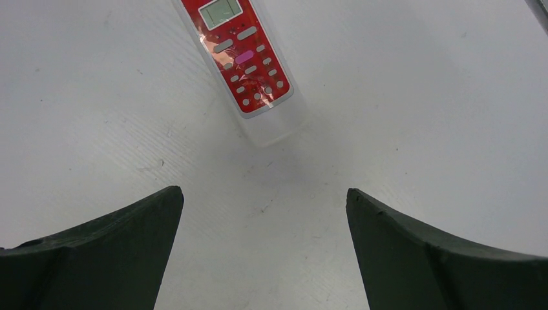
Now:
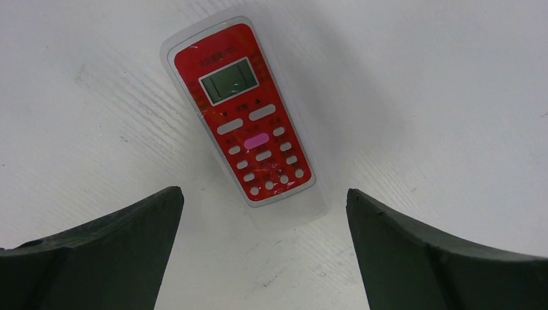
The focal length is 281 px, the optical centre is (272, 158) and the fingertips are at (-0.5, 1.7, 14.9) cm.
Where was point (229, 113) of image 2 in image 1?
[221, 35]
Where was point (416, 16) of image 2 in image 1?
out of view
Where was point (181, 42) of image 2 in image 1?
out of view
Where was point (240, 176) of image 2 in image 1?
[233, 89]
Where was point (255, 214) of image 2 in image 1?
[248, 126]
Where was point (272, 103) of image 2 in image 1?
[253, 25]
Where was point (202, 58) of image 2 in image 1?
out of view
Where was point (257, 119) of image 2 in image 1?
[243, 39]
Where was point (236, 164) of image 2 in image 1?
[230, 78]
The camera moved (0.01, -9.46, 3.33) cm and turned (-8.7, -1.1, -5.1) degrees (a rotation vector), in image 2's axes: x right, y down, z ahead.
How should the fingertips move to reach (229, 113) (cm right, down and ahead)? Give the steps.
In image 1: (221, 35)
Lens distortion: small
With the camera's turn undone = (221, 35) rotated by (8.7, 1.1, 5.1) degrees = (236, -24)
Parallax in y = -24 - 113 = -137 px
Pixels from centre = -24 - 158 = -182 px
Depth = (focal length · move down - pixels from centre · move ahead) / parallax = (281 · (-9.46) - (-182) · 3.33) / (-137) = (-2658.26 - (-606.06)) / (-137) = -2052.2 / (-137) = 15.0 cm
Right of the camera = (x - centre x) · depth / focal length = (229 - 272) · 15.0 / 281 = -2.3 cm
Down from the camera = (y - centre y) · depth / focal length = (113 - 158) · 15.0 / 281 = -2.4 cm
Offset = (right, down, depth) - fingertips = (-2.3, -2.4, 15.0) - (-0.5, 1.7, 14.9) = (-1.8, -4.1, 0.1) cm
If I closed now, would that point be between the fingertips? no
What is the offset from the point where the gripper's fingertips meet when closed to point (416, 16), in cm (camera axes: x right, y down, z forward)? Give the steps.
In image 1: out of view, so can't triangulate
Estimated depth ≈ 14.9 cm
Right of the camera ≈ 7.8 cm
Down from the camera ≈ -7.6 cm
Offset = (right, down, depth) - fingertips = (7.8, -7.6, 14.9) - (-0.5, 1.7, 14.9) = (8.3, -9.3, 0.0) cm
If I closed now, would that point be between the fingertips? no
